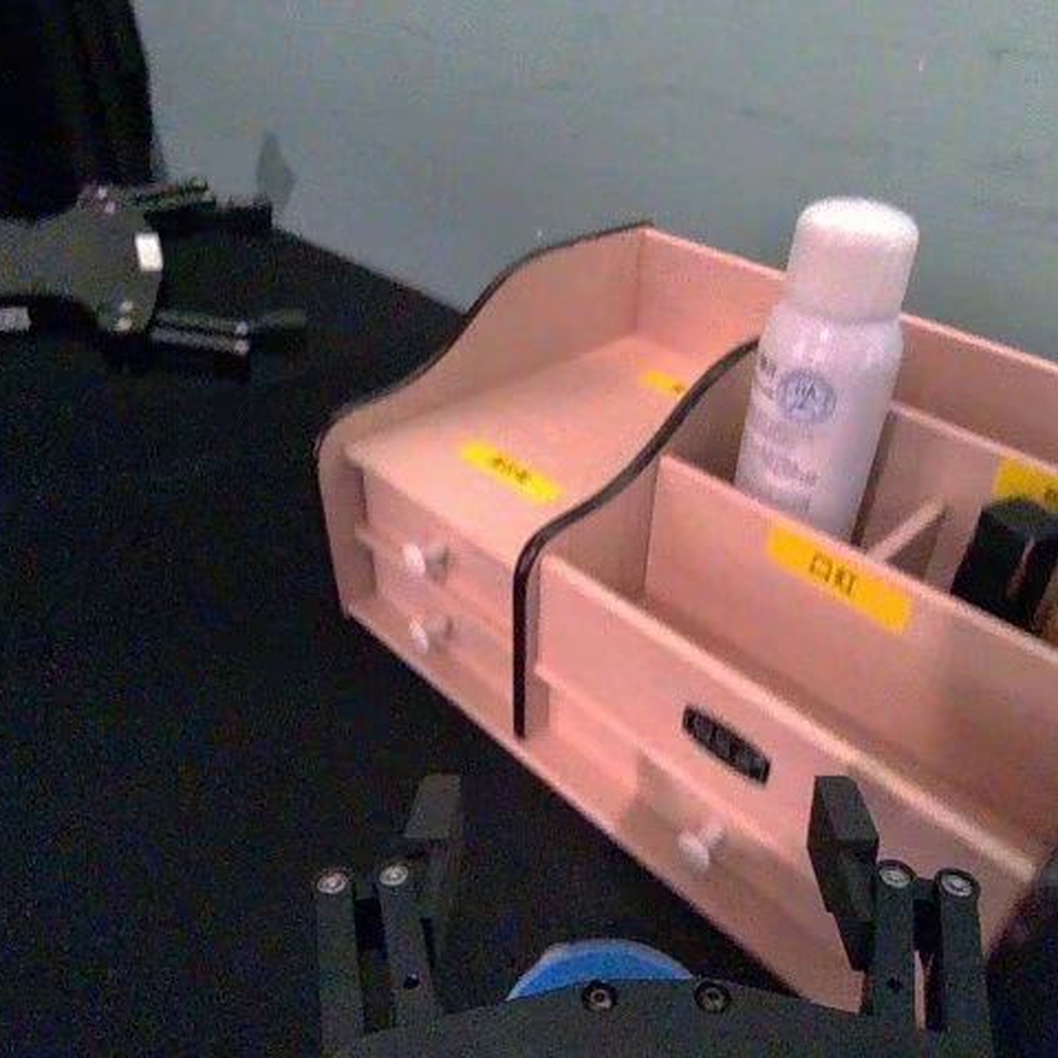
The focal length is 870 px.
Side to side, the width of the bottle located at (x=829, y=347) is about 0.042 m.
